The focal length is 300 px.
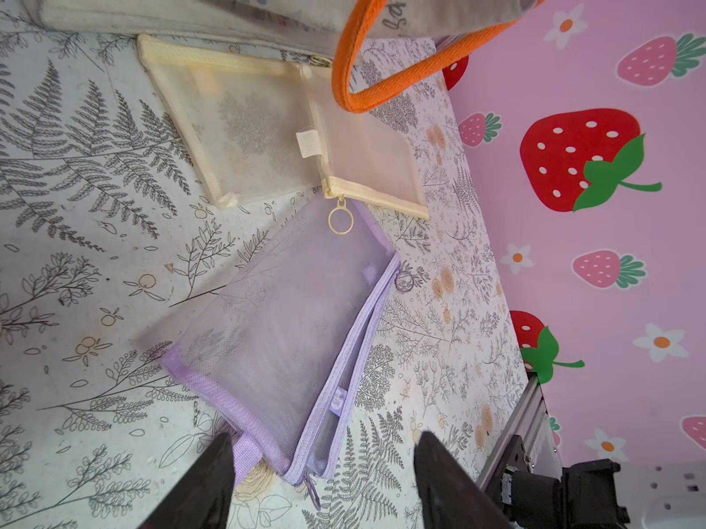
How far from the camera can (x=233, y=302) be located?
202mm

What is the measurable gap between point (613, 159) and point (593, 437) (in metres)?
0.485

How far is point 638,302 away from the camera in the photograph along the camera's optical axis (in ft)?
1.797

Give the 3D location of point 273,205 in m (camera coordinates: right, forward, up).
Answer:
(-0.068, 0.247, 0.046)

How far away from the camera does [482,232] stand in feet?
2.003

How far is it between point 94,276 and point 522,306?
2.338ft

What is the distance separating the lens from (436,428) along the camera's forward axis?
0.345 metres

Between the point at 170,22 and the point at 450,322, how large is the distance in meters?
0.420

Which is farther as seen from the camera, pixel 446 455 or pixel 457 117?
pixel 457 117

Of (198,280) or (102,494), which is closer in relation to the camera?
(102,494)

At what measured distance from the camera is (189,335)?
0.176 meters

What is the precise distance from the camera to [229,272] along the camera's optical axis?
204 millimetres

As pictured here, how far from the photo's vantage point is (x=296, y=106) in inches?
11.66

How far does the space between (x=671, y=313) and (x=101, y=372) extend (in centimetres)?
75.4

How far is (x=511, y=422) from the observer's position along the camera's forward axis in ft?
1.660

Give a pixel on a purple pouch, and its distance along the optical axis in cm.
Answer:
(282, 329), 22.6 cm

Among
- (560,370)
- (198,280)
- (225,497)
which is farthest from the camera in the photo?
(560,370)

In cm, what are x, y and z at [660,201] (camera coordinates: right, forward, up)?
(49.3, 52.3, 9.5)
